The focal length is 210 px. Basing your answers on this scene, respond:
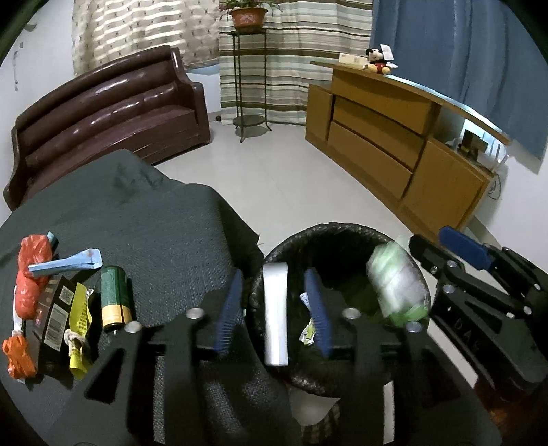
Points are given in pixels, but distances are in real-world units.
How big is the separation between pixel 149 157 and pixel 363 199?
148.3 centimetres

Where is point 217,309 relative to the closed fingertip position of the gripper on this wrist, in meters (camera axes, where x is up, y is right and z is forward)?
(-0.002, -0.024, -0.048)

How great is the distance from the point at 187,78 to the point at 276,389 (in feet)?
6.512

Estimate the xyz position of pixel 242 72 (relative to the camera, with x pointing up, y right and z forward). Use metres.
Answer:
(1.307, -0.285, 1.500)

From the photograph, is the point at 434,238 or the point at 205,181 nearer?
the point at 434,238

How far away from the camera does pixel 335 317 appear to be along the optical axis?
78 millimetres

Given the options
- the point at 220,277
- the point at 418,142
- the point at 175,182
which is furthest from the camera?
the point at 418,142

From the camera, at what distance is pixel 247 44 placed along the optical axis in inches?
50.98

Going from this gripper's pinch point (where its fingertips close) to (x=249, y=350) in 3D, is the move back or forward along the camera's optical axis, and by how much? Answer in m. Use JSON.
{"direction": "back", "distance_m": 0.019}

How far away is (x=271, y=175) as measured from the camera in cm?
127.7

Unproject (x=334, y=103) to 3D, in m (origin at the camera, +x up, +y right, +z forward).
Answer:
(0.739, 0.371, 1.134)

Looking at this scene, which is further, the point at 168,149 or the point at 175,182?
the point at 168,149

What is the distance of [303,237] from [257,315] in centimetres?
12.9

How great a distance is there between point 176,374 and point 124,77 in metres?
2.151

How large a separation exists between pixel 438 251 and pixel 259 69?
1.900 m

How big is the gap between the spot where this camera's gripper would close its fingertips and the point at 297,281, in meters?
0.213

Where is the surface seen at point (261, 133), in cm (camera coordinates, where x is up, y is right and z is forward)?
(76.5, -11.9, 171.1)

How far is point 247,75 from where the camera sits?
151.3cm

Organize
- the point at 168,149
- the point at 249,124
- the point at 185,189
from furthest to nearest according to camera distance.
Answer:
the point at 249,124 → the point at 168,149 → the point at 185,189

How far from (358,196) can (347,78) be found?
67.0 centimetres

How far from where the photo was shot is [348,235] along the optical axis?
1.001 ft

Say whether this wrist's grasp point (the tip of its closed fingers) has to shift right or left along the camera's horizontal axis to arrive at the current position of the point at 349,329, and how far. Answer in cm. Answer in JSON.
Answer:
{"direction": "right", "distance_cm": 2.9}

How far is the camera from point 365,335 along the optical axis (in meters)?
0.064

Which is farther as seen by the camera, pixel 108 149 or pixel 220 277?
pixel 108 149

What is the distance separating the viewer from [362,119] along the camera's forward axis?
3.186ft

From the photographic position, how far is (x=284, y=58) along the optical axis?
4.613 feet

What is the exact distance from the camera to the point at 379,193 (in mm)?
1079
